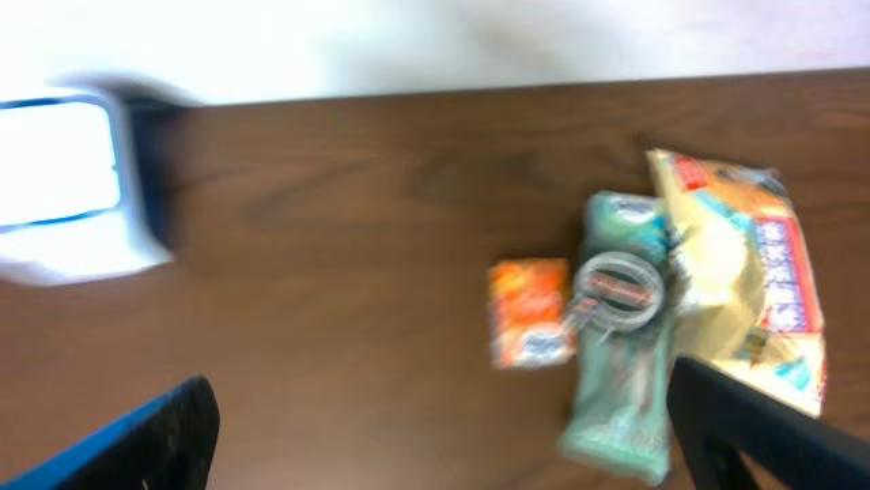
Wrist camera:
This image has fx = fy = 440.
Input: I need the approach-axis distance from the fingertips to the green packet @ (617,360).
Output: 17.8cm ahead.
Input: Is the yellow packet @ (755,272) right of the gripper or left of it?
Output: Right for the yellow packet @ (755,272).
Input: How far off is the orange packet @ (526,312) from the hand's fingertips?
Output: My estimate: 24.2cm.
Input: Which way is the green packet @ (617,360) from the fingertips, left or right, and how far?
Output: My estimate is 13.1cm right.
